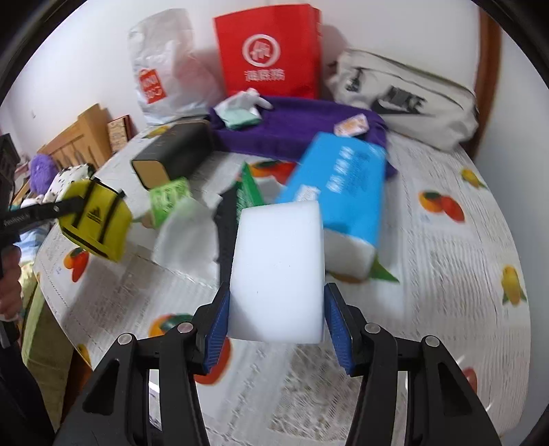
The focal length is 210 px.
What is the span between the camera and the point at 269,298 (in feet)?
0.33

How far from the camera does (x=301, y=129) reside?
0.36 metres

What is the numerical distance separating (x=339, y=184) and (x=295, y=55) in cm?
37.2

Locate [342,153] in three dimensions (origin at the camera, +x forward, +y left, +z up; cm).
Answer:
(20.6, -6.8, 8.5)

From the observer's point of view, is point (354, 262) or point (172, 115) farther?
point (172, 115)

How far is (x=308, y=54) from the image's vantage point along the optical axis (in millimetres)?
325

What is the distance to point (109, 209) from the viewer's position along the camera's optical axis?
0.18 m

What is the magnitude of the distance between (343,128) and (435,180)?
0.19 meters

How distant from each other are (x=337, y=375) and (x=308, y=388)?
2.4 cm

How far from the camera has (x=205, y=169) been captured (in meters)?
0.31

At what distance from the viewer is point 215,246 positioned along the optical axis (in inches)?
8.47

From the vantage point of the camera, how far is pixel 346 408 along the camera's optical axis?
0.369 feet

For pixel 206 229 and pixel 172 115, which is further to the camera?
pixel 172 115

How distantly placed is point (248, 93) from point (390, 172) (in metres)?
0.34

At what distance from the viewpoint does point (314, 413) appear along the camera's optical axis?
0.11m

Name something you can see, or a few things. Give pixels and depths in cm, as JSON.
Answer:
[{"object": "blue tissue pack", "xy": [340, 185], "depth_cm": 17.5}, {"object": "white sponge block", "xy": [278, 268], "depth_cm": 10.5}]

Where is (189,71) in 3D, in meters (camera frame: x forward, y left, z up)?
(0.365, 0.216, 0.393)

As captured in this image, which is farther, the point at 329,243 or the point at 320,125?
the point at 320,125
